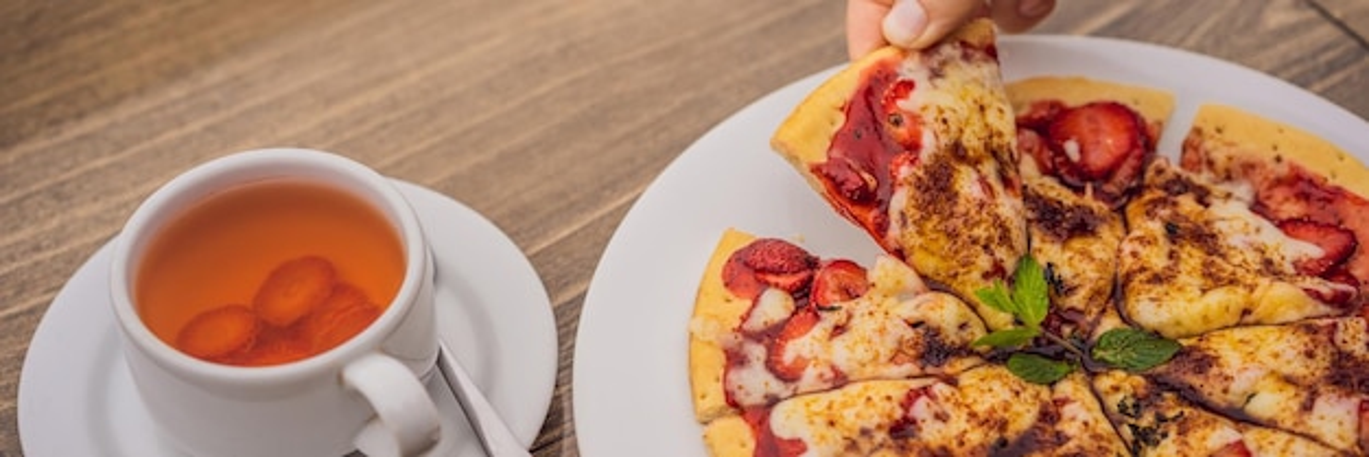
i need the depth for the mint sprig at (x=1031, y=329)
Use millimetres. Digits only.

712

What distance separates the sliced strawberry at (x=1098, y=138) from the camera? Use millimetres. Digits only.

781

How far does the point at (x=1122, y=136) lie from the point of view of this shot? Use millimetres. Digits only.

779

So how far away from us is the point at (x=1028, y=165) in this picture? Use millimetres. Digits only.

780

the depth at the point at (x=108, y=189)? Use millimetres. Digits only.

799

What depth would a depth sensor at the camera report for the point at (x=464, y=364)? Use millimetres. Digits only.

702

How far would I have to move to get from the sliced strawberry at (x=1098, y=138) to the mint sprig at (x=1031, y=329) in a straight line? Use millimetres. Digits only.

104

